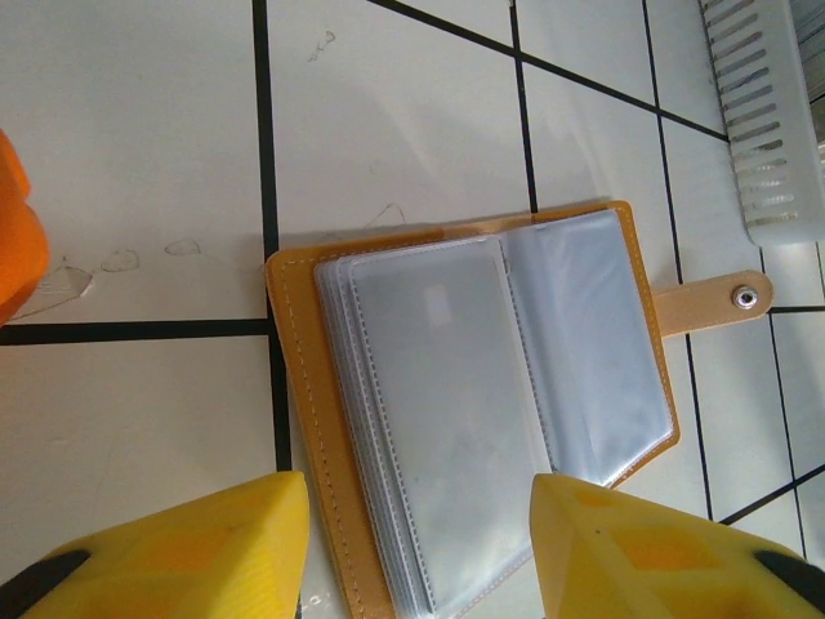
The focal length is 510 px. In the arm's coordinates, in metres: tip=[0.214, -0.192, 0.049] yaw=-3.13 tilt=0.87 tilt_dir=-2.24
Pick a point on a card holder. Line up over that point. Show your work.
Card holder: at (451, 413)
Spot straight below the gripper: (327, 475)
Offset right in the image ≈ 0.034 m
Offset up in the image ≈ 0.015 m
Image right, in the arm's axes = (cos(yaw), sin(yaw)) = (cos(-3.13), sin(-3.13)) = (-1.000, -0.012)
Image up, in the arm's axes = (-sin(yaw), cos(yaw)) = (0.012, -1.000)
Move = offset right × image right + offset up × image up = 0.034 × (-1.000, -0.012) + 0.015 × (0.012, -1.000) = (-0.034, -0.015) m
Target = tip + move = (0.214, -0.192) + (-0.034, -0.015) = (0.180, -0.207) m
Distance to move = √((-0.034)² + (-0.015)²) = 0.037 m
Lined up already (within 0.02 m)? 0.037 ≥ 0.02, so no
